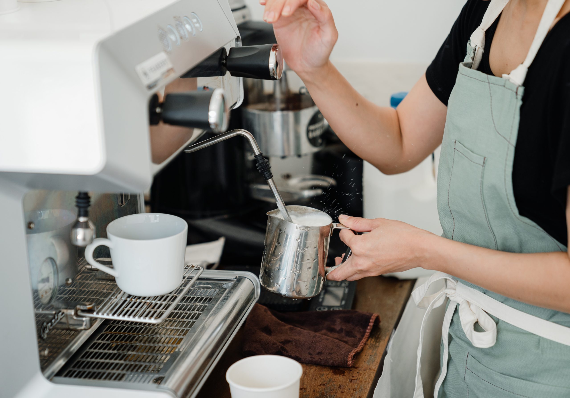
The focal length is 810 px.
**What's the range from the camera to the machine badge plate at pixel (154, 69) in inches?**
32.0 inches.

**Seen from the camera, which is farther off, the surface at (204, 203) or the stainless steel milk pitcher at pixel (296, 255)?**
The surface at (204, 203).

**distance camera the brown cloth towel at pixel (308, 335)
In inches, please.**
45.9 inches.

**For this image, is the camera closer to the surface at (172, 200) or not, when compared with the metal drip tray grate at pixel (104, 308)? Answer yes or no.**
No.

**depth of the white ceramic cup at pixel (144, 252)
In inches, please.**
36.0 inches.

